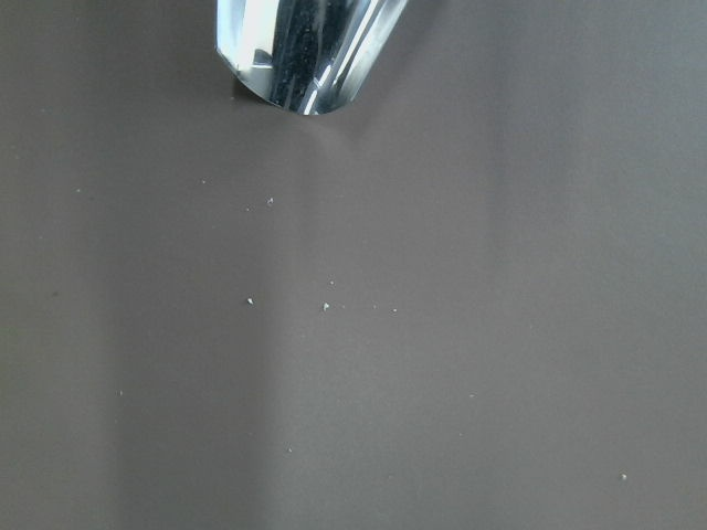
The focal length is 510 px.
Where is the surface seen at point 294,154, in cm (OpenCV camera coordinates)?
(-3.1, -5.6, 26.2)

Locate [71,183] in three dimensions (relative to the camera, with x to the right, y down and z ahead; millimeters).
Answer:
(-149, -42, 269)

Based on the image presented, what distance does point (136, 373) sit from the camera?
28.4cm

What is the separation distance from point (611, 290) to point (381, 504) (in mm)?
172

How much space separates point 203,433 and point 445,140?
207 millimetres

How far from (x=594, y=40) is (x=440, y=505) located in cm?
25.8

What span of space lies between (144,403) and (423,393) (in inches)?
6.14

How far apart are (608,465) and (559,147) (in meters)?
0.176

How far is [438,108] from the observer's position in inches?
10.08

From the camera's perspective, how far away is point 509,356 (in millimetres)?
274

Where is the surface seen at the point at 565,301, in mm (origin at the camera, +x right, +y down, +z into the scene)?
(110, 20, 268)

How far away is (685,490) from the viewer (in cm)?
28.2

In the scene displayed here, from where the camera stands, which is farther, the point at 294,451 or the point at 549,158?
the point at 294,451

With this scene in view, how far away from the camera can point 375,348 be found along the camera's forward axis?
0.907 feet

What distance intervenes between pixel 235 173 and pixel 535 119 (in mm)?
154

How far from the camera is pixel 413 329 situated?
27.4 centimetres

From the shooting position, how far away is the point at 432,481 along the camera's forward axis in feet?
0.941

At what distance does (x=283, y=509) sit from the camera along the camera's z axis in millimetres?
293

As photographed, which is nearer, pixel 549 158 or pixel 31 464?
pixel 549 158

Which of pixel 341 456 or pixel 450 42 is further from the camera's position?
pixel 341 456

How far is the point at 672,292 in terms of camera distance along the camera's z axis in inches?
10.45
